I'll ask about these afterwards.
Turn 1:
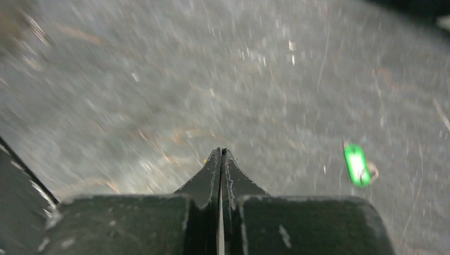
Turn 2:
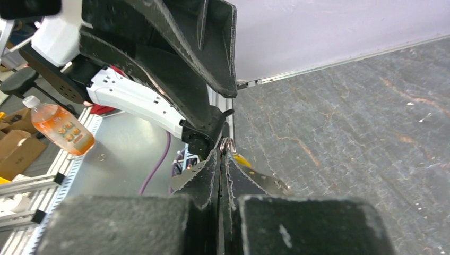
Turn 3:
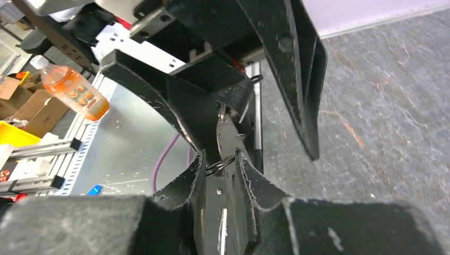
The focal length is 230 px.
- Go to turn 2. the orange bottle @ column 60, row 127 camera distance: 0.604 metres
